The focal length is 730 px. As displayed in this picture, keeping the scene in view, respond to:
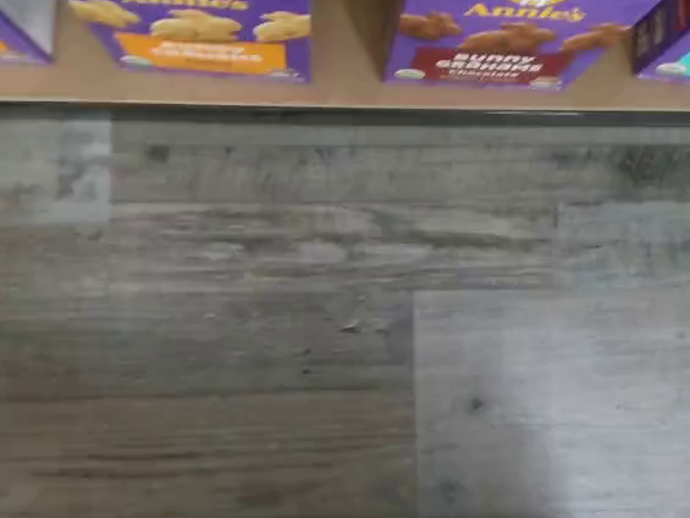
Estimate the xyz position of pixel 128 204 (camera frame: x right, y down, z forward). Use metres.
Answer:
(-0.175, -0.044, 0.606)

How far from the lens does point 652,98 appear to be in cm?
56.4

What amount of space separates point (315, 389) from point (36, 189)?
276 mm

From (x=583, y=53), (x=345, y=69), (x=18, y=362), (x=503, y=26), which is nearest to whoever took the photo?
(x=503, y=26)

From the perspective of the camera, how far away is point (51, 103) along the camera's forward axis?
1.818 feet

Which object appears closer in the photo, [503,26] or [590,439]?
[503,26]

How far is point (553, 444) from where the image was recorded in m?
0.608

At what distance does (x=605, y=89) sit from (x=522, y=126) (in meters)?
0.083

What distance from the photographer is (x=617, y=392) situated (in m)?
0.614

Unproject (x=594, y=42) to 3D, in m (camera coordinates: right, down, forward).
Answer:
(0.155, -0.134, 0.454)

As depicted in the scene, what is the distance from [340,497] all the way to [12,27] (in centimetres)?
41.3

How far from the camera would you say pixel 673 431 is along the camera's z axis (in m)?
0.614

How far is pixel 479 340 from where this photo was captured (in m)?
0.611

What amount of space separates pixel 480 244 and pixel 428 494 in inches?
8.24

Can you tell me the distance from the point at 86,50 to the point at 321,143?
19.1 cm

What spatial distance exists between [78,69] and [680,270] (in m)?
0.508

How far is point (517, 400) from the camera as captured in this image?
60.9cm

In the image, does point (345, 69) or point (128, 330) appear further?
point (128, 330)

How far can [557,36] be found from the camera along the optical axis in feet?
1.466

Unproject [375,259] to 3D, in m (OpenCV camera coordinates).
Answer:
(0.025, 0.001, 0.612)

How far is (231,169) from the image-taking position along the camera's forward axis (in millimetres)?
613

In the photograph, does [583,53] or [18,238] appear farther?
[18,238]

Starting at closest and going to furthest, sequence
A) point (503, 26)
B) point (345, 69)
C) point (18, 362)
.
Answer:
point (503, 26) → point (345, 69) → point (18, 362)
